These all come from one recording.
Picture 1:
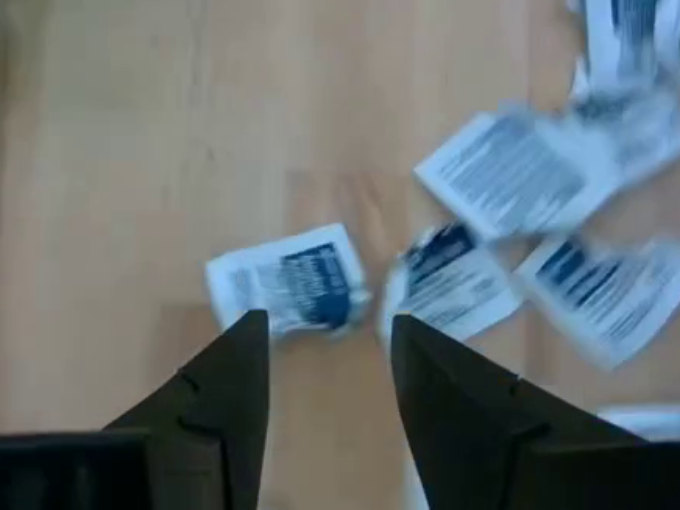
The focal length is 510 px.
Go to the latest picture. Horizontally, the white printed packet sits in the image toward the right.
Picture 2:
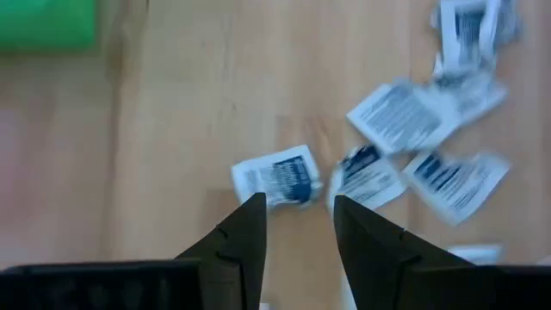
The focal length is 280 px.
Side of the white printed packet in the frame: right.
